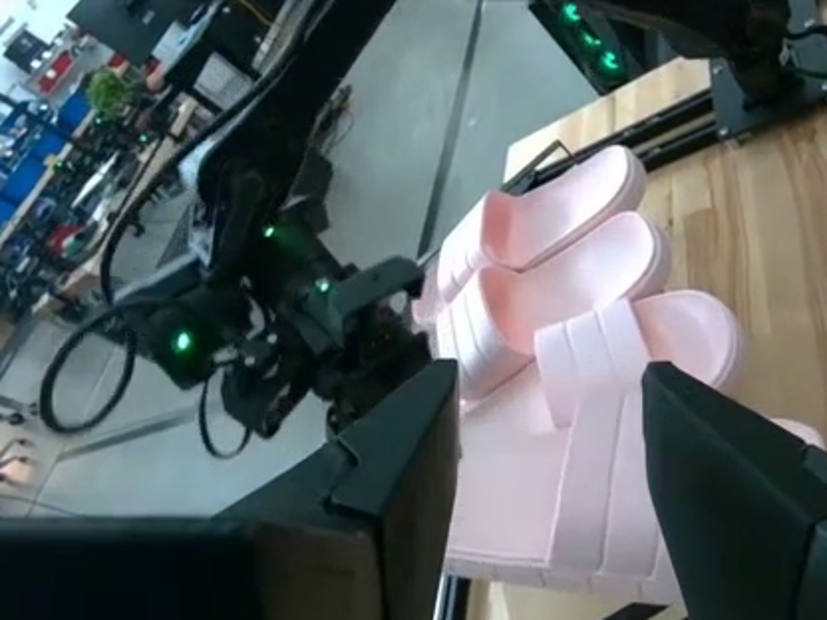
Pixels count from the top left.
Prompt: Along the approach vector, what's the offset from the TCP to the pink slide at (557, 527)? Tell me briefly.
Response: 6.7 inches along the approach axis.

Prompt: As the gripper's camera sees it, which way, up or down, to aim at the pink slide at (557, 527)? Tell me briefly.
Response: Down, toward the pink slide at (557, 527).

